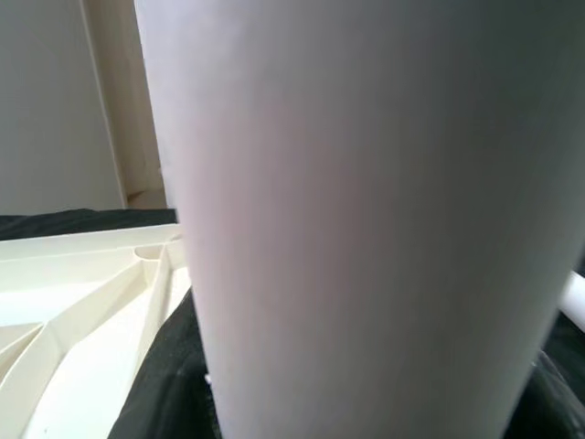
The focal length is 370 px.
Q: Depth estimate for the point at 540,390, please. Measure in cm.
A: 6 centimeters
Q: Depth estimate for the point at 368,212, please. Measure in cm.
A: 5 centimeters
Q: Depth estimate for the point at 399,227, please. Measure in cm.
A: 5 centimeters
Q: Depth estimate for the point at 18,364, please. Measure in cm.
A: 21 centimeters
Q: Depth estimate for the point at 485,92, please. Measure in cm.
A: 4 centimeters
